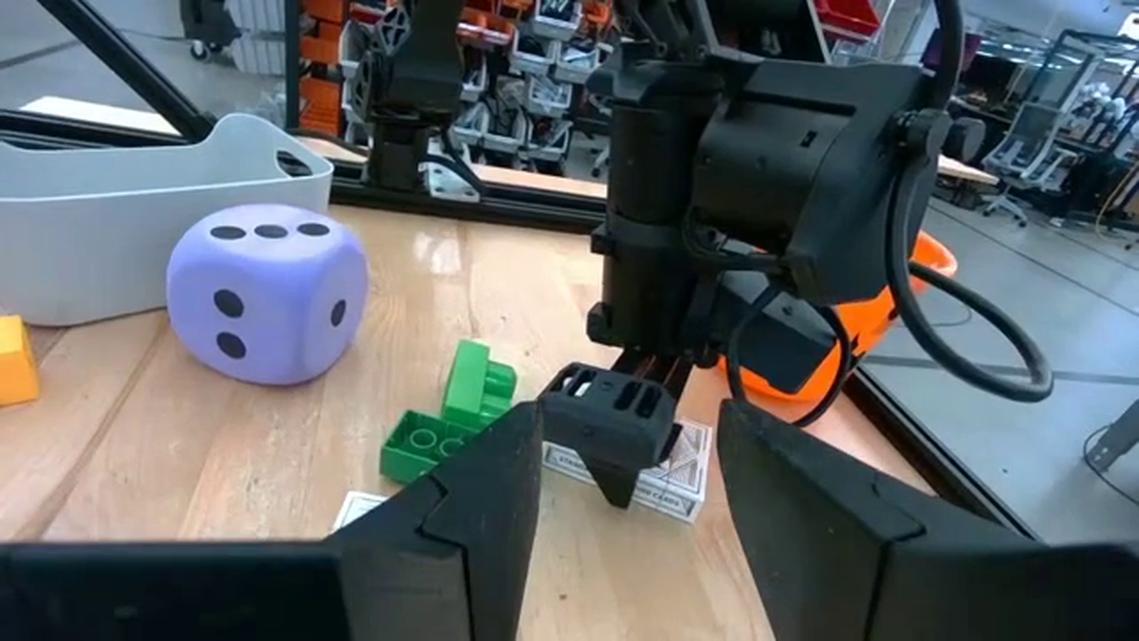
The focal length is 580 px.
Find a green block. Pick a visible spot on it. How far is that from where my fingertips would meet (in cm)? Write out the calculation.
Where the fingertips would meet: pixel (627, 422), depth: about 10.9 cm
Green block: pixel (481, 380), depth: about 32.7 cm
Ahead = object depth - fingertip depth = 32.7 - 10.9 = 21.8 cm
Right of the fingertips: about -6.2 cm
Down from the fingertips: about 1.3 cm
Straight-line distance = sqrt(ahead^2 + right^2 + down^2) = sqrt(21.8^2 + (-6.2)^2 + 1.3^2) = 22.7 cm
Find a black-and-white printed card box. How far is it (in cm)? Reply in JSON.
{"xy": [670, 490], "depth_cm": 31.7}
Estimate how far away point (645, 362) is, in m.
0.277
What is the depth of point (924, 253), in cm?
41.3
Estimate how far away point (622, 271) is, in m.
0.270
